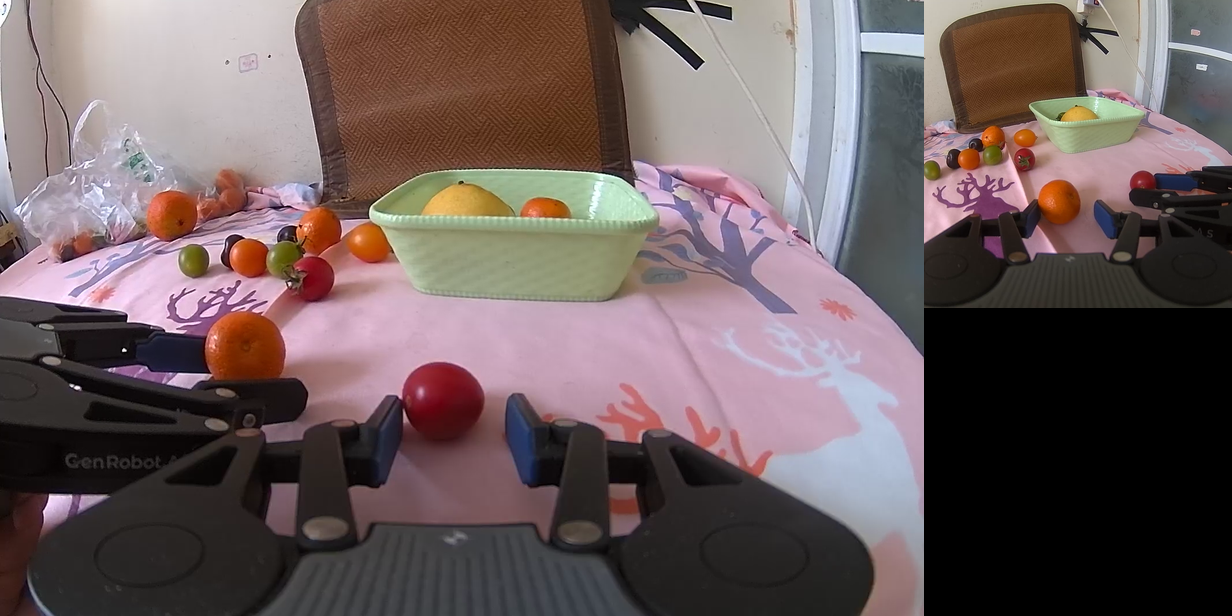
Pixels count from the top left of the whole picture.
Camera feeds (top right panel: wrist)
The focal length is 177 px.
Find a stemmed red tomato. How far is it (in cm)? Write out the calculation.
Location: (1024, 159)
Edges: (1024, 147), (1024, 171)
Apparent span = 171 − 147 = 24 px
Real span ≈ 2.9 cm
Distance = focal length × real span ÷ apparent span = 177 × 2.9 ÷ 24 = 21.4 cm
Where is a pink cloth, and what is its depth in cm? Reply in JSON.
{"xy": [1089, 170], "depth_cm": 22.5}
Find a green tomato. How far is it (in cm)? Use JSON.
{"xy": [931, 170], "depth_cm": 18.9}
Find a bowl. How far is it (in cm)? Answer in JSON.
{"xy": [1090, 137], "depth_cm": 24.9}
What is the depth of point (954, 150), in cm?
21.8
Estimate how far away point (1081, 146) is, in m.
0.257
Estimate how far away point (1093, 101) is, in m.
0.389
